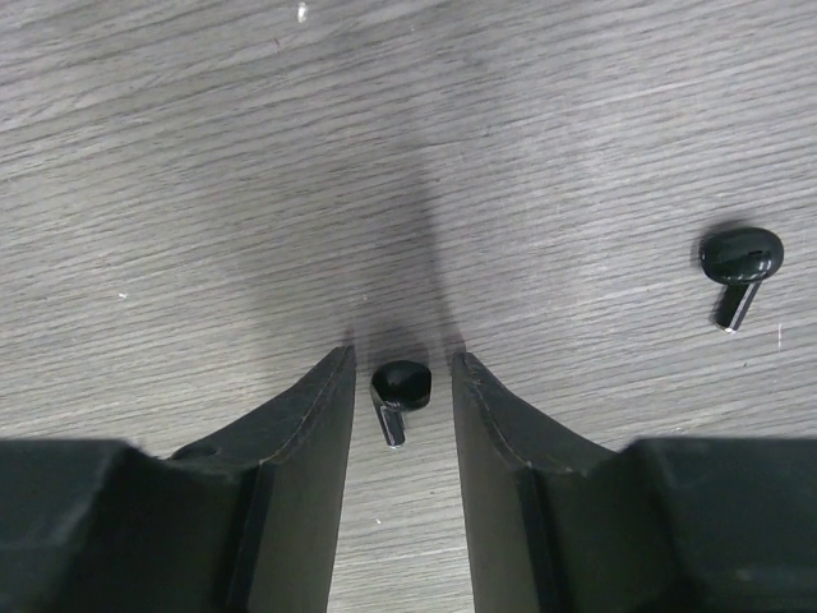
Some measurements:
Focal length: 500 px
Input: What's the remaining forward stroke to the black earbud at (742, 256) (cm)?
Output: Approximately 1.1cm.
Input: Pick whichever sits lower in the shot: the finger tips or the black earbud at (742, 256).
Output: The finger tips.
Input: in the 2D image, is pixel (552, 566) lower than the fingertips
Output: Yes.
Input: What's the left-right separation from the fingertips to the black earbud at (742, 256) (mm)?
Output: 89mm right.
